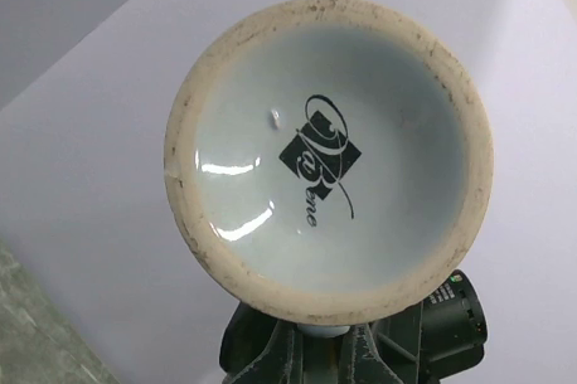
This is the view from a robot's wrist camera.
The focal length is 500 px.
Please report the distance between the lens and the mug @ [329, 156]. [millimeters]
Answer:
105 mm.
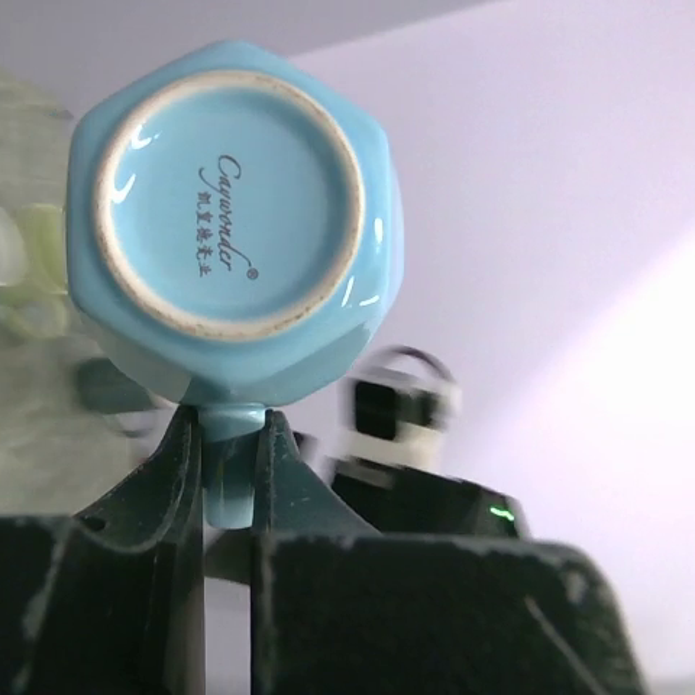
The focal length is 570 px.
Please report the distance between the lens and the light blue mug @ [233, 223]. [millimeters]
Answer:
106 mm.
